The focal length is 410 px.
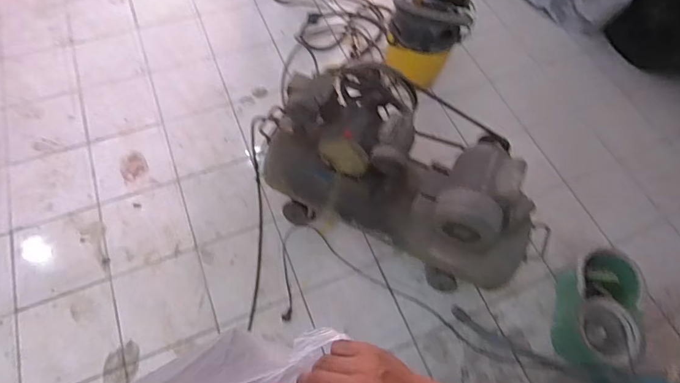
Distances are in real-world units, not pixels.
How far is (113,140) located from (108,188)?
0.753 feet

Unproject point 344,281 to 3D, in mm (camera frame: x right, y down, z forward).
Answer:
(18, 336, 1536)

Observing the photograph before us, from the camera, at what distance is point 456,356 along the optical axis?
1458 mm

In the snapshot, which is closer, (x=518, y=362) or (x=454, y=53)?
(x=518, y=362)

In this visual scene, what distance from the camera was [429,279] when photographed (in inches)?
60.03

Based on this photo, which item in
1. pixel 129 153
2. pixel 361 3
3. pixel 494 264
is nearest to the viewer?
pixel 494 264

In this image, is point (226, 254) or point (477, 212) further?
point (226, 254)

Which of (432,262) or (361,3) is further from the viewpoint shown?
(361,3)

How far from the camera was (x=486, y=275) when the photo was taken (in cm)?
128.3

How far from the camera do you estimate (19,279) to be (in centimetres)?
149.8

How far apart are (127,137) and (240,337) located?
4.986 feet

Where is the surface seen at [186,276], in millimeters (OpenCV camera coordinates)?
(-563, 312, 1513)

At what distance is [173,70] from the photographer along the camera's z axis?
6.546 feet

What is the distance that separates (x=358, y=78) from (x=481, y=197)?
0.482 meters

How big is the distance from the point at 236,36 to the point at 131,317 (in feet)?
4.681

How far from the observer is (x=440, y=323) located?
1.494m

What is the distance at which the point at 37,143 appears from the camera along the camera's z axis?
1.777m

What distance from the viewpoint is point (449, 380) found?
1440 millimetres

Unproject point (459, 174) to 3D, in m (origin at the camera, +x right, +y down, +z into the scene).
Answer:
(0.332, -0.047, 1.125)

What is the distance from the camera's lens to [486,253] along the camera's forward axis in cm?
120.9

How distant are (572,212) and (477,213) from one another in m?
0.871

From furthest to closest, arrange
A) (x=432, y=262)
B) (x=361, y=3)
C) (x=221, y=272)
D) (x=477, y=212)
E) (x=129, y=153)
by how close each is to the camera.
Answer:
(x=361, y=3) > (x=129, y=153) > (x=221, y=272) > (x=432, y=262) > (x=477, y=212)

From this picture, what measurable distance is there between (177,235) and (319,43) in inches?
47.32
